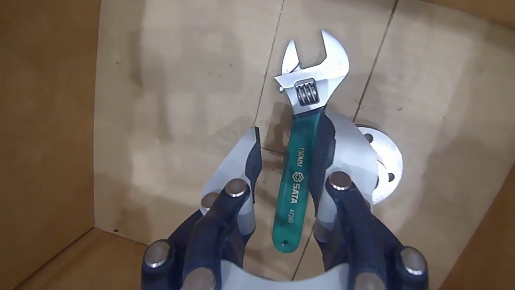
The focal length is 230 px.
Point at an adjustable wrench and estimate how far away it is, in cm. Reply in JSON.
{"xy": [298, 157], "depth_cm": 13.7}
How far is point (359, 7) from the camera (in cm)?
12.6
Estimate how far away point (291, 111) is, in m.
0.147
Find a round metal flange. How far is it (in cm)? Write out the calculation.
Position in the image: (387, 166)
Edge pixels: (377, 129), (390, 194)
Size in pixels = √((390 − 377)² + (194 − 129)²) = 66 px
Real size ≈ 4.3 cm
Distance from the camera = focal length × real size ÷ size in pixels = 230 × 4.3 ÷ 66 = 15.0 cm
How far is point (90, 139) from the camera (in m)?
0.167
